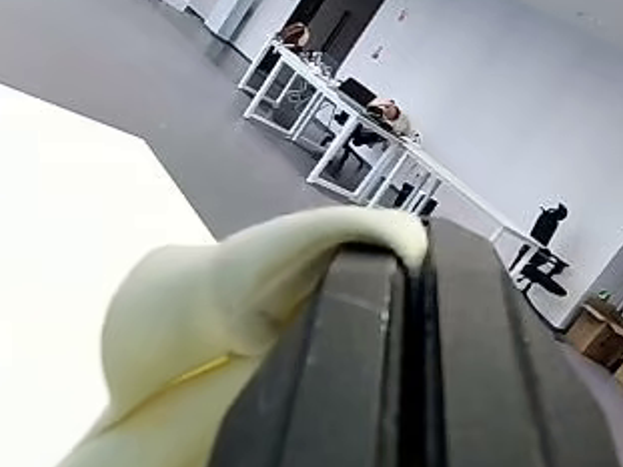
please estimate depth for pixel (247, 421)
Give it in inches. Maybe 2.6in.
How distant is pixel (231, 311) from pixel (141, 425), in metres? About 0.028m apart.
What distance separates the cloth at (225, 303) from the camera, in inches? 3.8in or so.
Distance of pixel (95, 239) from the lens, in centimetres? Approximately 67.2cm.
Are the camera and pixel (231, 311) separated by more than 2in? Yep
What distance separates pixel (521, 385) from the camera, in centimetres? Estimated at 6.1cm.
